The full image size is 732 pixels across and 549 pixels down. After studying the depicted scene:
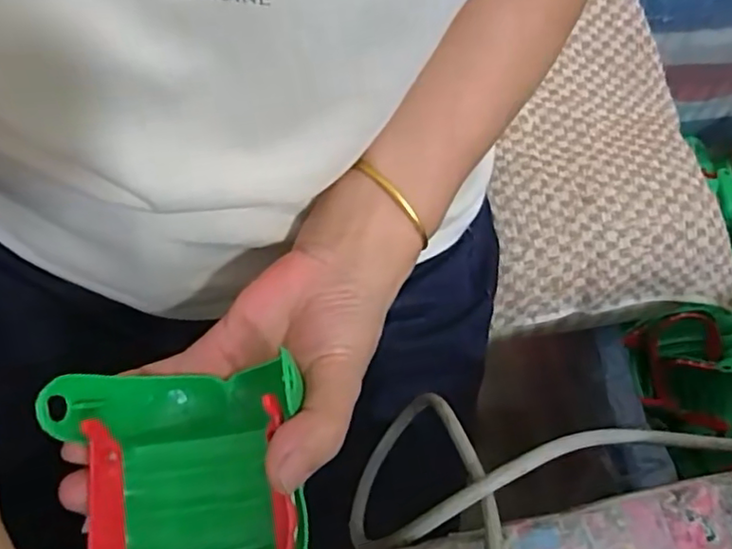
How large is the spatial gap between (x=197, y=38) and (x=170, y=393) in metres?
0.14

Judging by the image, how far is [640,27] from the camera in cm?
55.5

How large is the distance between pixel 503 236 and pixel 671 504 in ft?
0.88

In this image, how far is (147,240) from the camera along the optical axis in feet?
1.03

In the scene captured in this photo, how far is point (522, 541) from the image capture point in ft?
0.81

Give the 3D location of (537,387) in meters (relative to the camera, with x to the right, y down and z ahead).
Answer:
(0.191, 0.126, 0.653)

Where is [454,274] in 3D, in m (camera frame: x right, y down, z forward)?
(0.065, 0.000, 0.433)

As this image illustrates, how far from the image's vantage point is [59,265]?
1.243 feet

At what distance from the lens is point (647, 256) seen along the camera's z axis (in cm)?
45.9

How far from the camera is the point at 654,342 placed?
62.3 centimetres

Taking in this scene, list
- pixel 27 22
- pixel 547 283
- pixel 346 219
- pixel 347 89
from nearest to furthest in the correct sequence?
pixel 27 22, pixel 347 89, pixel 346 219, pixel 547 283

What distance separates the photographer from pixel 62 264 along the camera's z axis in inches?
14.77

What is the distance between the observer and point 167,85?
23.1cm

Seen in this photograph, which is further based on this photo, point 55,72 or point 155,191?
point 155,191

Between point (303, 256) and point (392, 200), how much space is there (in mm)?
50

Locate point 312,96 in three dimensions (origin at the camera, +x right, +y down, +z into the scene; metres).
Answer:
(-0.020, -0.069, 0.240)

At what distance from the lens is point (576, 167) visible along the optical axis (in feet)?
1.60

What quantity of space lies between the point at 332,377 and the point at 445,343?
17.2 cm

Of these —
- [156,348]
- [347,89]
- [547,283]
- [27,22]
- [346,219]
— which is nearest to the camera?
[27,22]

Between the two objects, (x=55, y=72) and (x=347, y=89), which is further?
(x=347, y=89)

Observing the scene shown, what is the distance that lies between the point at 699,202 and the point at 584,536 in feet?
1.08

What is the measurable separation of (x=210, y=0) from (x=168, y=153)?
7.1 cm

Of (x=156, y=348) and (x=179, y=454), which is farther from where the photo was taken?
(x=156, y=348)
